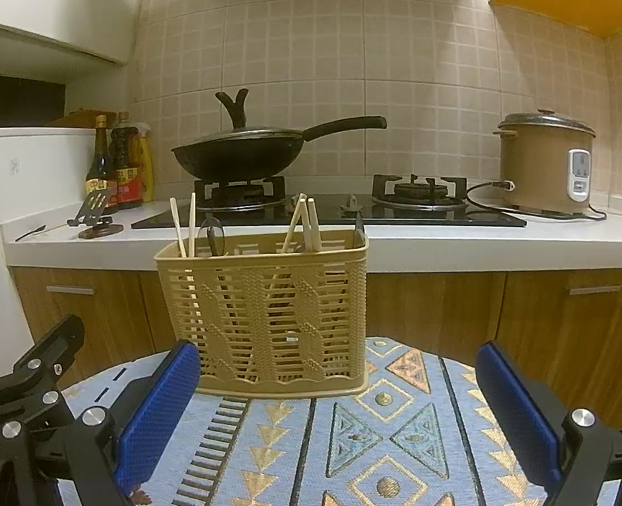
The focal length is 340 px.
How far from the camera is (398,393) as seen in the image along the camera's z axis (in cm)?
30.0

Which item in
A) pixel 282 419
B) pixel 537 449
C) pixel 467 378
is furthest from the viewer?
pixel 467 378

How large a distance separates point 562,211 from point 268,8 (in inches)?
40.88

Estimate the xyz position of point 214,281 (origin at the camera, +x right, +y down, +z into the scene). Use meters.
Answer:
(-0.080, 0.024, 0.276)

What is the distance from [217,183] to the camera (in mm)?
794

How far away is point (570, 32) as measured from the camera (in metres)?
0.78

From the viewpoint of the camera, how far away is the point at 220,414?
0.946 feet

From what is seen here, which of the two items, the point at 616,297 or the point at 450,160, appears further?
the point at 450,160

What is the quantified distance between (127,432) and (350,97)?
1035 mm

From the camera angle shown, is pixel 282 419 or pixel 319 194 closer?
pixel 282 419

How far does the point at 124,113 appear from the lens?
85.7 cm

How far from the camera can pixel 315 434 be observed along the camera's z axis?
260 mm

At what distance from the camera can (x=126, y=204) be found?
903mm

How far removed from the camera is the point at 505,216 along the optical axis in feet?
1.84

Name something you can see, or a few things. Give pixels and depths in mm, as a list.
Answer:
- basket (264, 314): 283 mm

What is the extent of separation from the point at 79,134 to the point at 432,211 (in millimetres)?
948

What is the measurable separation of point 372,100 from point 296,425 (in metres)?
0.93

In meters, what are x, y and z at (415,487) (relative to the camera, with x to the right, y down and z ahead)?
(0.071, 0.168, 0.194)
